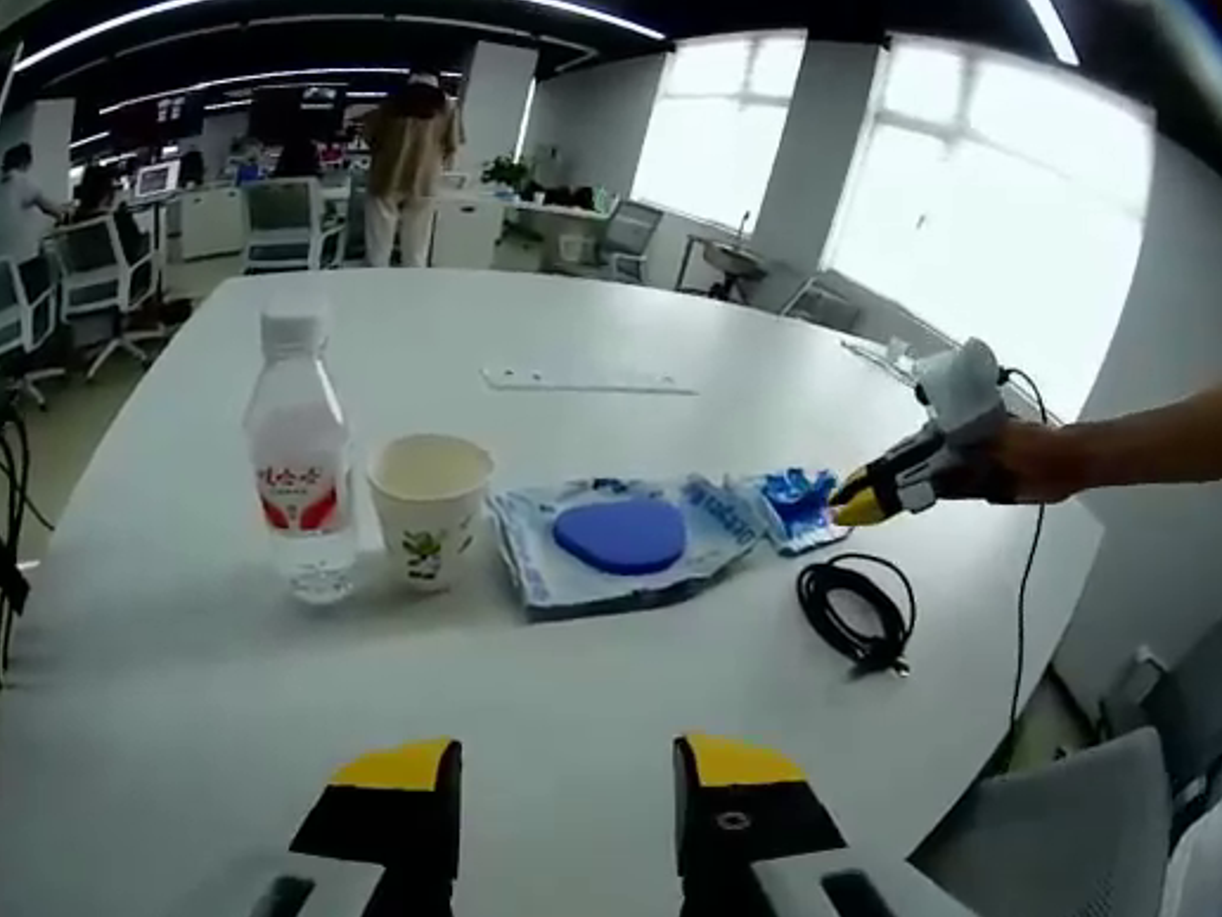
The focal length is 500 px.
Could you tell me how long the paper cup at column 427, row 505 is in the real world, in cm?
9.2 centimeters

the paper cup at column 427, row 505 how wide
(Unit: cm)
6.1 centimeters

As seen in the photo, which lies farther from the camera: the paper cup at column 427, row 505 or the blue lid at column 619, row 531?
the blue lid

